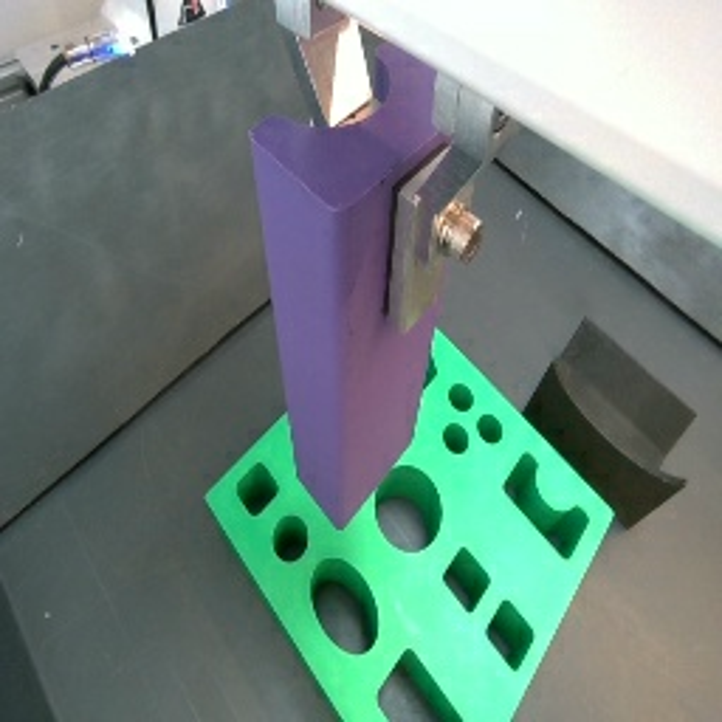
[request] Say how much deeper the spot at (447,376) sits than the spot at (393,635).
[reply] Estimated 9.4 cm.
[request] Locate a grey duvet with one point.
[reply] I don't see the grey duvet anywhere in the frame.
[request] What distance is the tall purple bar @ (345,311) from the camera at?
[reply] 13.4 cm, roughly.
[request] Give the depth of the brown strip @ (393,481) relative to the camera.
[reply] I'd need a view that shows the brown strip, and this one doesn't.
